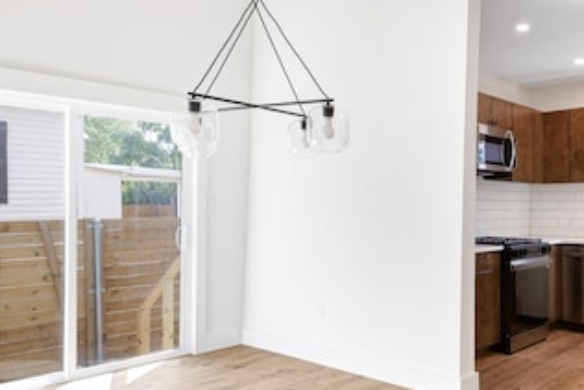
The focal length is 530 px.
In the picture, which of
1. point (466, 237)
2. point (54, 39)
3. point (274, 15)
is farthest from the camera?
point (274, 15)

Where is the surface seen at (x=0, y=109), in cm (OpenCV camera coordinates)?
(-192, -57, 398)

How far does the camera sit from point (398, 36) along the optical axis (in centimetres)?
378

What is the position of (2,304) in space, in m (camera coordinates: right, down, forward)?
(-1.91, 0.74, 3.96)

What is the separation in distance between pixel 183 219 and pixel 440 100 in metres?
2.46

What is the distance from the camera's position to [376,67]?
393 centimetres

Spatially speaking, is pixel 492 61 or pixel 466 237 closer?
pixel 466 237

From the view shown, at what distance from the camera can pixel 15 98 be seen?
13.0 feet

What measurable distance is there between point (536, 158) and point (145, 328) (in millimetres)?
4439

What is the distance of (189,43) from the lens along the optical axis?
4.70 metres

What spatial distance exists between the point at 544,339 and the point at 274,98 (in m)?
3.44

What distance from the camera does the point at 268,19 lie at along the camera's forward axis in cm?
492

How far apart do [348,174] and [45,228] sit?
7.24 ft

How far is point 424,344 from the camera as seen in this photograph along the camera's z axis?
3.54 meters

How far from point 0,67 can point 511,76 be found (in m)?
4.84

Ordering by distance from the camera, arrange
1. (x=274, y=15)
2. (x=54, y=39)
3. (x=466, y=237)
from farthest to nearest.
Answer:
(x=274, y=15)
(x=54, y=39)
(x=466, y=237)

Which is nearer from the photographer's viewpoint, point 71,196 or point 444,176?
point 444,176

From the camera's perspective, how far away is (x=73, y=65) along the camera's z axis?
413 cm

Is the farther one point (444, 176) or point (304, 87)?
point (304, 87)

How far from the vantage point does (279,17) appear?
15.7ft

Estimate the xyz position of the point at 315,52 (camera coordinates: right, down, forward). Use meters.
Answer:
(0.22, -1.18, 4.43)

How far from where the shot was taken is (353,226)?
4.06 m

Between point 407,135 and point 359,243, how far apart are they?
905mm
